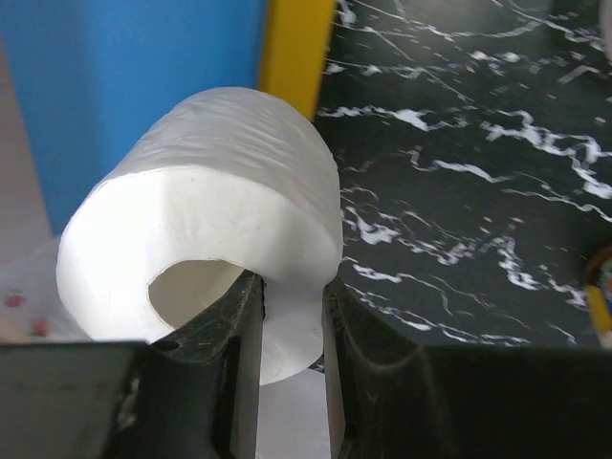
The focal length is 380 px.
Can you see whether the spot at pixel x=267, y=165 or the spot at pixel x=559, y=152 is farther from the camera?
The spot at pixel x=559, y=152
Say the depth of the spot at pixel x=471, y=312. (in cm)
Approximately 40.3 cm
Checking: how far is the spot at pixel x=283, y=417 from my camera right now? (in cm)
Approximately 52.0 cm
